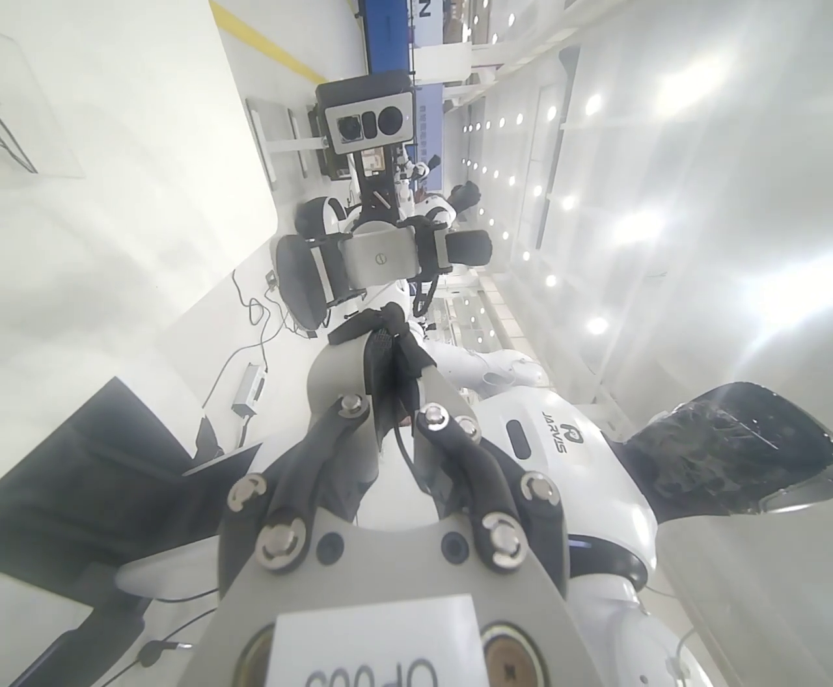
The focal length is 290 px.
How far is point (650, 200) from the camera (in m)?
3.882
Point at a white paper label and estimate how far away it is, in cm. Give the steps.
Location: (426, 643)
Edge pixels: (273, 641), (480, 641)
Apparent size = 480 - 273 = 207 px
Real size ≈ 3.2 cm
Distance = focal length * real size / apparent size = 290 * 3.2 / 207 = 4.5 cm
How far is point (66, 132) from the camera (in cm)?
28.4
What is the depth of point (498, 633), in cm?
4.8
